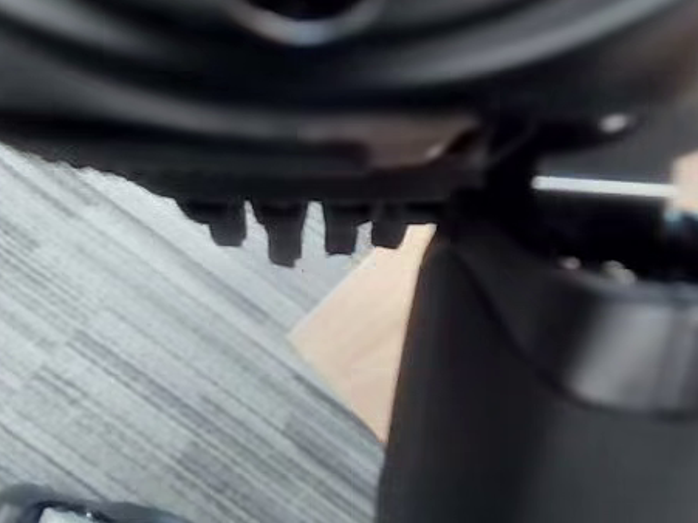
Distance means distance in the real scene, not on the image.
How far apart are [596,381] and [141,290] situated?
1.637 feet

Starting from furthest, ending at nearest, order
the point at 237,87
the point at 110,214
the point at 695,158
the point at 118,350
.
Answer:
the point at 110,214 → the point at 118,350 → the point at 695,158 → the point at 237,87

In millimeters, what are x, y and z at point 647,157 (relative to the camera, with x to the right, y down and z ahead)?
(31, -11, 51)

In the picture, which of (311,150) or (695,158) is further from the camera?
(695,158)

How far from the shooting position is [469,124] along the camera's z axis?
4.8cm

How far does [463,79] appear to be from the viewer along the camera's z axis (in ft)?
0.143

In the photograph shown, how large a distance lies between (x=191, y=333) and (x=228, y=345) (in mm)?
42

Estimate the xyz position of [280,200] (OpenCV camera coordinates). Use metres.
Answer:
(-0.010, -0.009, 0.068)

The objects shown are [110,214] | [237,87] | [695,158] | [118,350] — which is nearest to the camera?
[237,87]

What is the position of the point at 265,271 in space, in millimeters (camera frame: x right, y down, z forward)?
(-101, 15, 553)

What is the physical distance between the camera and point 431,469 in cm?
5.8

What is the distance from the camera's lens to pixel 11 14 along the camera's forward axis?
0.040m

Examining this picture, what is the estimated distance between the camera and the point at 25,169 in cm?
48.7

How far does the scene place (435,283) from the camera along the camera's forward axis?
0.206ft

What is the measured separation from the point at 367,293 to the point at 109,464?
0.931 ft

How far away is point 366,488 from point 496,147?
1.663 feet

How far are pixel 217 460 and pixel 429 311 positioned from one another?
442 mm

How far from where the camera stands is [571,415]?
45 mm

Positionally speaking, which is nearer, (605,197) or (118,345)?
(605,197)

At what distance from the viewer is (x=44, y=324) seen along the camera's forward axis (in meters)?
0.426

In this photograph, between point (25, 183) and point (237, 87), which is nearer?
point (237, 87)

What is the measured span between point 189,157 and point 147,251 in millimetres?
495

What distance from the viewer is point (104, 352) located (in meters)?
0.437
